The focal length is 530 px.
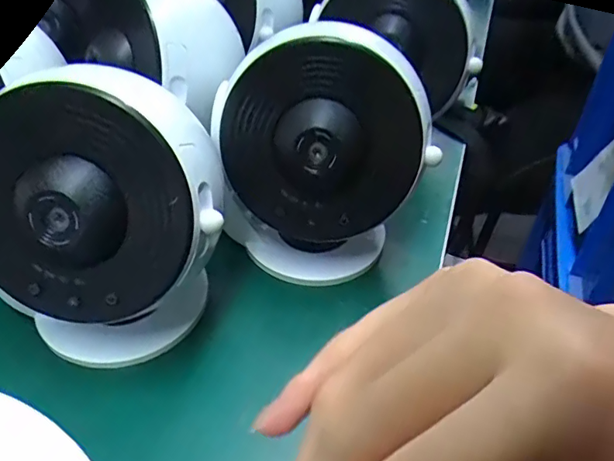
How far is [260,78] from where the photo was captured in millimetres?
246

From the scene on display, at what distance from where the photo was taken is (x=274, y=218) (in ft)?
0.886

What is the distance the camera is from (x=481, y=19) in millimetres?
501

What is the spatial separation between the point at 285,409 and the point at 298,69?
160 mm

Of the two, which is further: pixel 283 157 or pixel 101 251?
pixel 283 157

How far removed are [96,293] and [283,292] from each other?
122 mm

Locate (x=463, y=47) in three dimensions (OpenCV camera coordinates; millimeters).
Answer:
(96, -112, 322)

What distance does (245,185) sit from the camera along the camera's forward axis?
26.4 centimetres

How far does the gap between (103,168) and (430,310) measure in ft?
0.469

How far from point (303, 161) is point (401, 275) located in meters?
0.110

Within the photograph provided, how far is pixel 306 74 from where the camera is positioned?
241mm

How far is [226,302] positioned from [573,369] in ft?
0.819

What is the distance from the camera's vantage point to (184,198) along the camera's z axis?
0.205m

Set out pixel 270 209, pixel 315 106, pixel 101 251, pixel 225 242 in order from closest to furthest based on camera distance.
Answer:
pixel 101 251, pixel 315 106, pixel 270 209, pixel 225 242

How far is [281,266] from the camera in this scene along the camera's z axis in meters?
0.298

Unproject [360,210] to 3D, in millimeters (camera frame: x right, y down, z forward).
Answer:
(26, -10, 260)

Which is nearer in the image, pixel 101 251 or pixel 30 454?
pixel 30 454

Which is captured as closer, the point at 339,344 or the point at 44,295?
the point at 339,344

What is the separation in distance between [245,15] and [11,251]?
219 millimetres

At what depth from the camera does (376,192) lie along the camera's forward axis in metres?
0.258

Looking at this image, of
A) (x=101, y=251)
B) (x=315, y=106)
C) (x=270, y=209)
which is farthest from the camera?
(x=270, y=209)

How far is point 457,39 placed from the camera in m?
0.325

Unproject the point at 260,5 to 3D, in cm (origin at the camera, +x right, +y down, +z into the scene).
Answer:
(-3.0, -14.7, 34.4)
